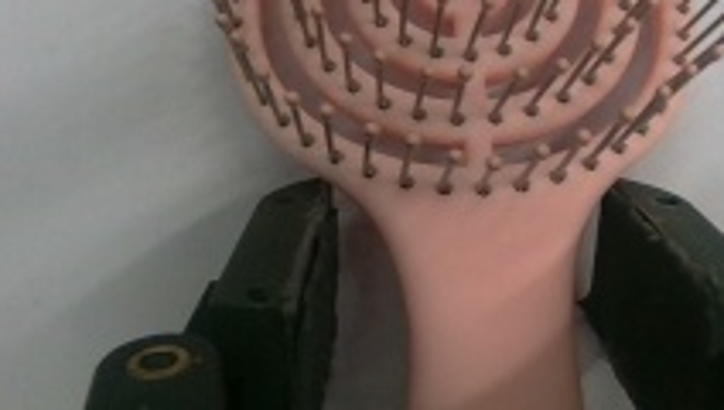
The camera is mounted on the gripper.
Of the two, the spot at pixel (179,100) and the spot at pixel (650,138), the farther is the spot at pixel (179,100).
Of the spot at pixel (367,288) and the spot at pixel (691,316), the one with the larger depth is the spot at pixel (367,288).
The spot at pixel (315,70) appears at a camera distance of 92 millimetres.
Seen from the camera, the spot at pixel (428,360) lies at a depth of 86 millimetres.
